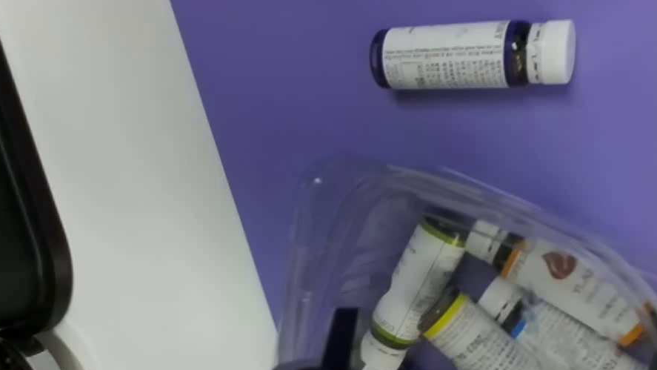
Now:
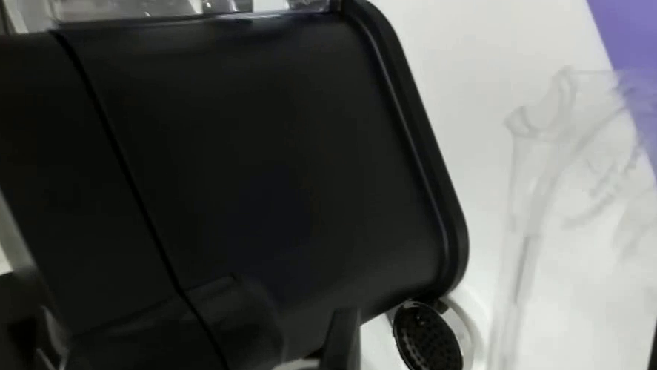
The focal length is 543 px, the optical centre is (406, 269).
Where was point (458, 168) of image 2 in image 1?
[57, 178]
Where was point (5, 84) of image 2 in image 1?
out of view
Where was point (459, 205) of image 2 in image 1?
[60, 222]
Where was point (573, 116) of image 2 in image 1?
[166, 137]
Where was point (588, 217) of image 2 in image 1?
[185, 255]
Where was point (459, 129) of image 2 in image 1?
[56, 131]
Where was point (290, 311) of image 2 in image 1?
out of view
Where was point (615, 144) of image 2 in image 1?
[205, 177]
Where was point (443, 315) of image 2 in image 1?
[31, 357]
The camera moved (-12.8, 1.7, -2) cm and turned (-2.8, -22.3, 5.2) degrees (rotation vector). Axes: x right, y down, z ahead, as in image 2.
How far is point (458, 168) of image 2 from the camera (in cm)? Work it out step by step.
Same point in image 1: (57, 178)
Lens distortion: small
Corrected for the turn = (57, 178) rotated by (2.8, 22.3, -5.2) degrees = (298, 185)
Shift in x = 298 - 458 = -160 px
Pixels from centre = 298 - 406 = -108 px
Depth = (focal length * move right - pixels from centre * move ahead) / shift = (543 * (-12.8) - (-108) * (-2)) / (-160) = (-6950.4 - 216) / (-160) = -7166.4 / (-160) = 44.8 cm
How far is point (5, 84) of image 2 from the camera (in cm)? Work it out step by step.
Same point in image 1: out of view, so can't triangulate
Depth ~ 29.7 cm
